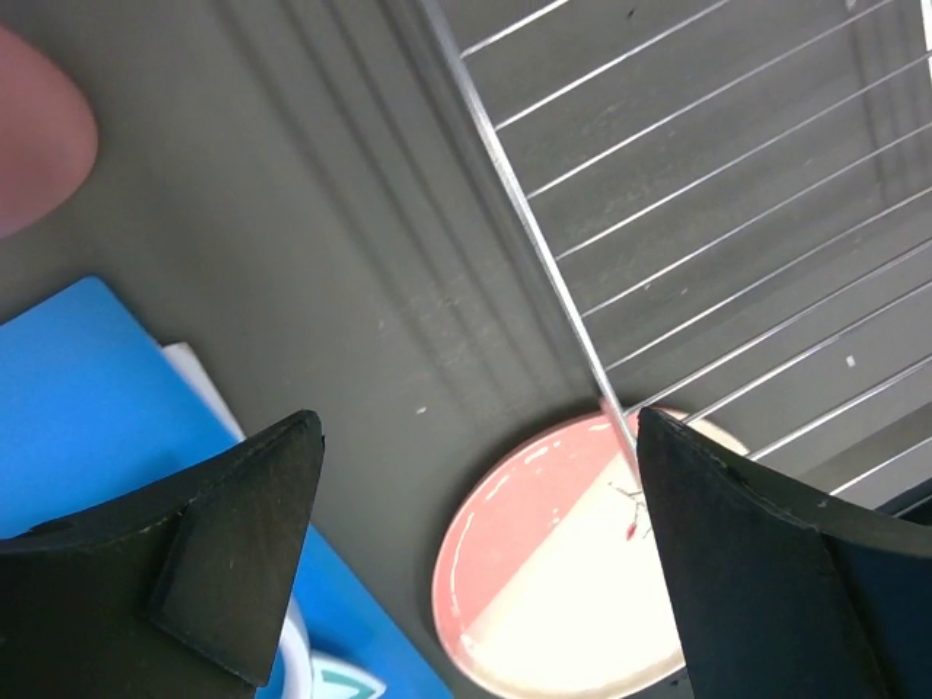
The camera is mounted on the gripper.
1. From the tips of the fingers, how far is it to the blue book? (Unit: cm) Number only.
19.5
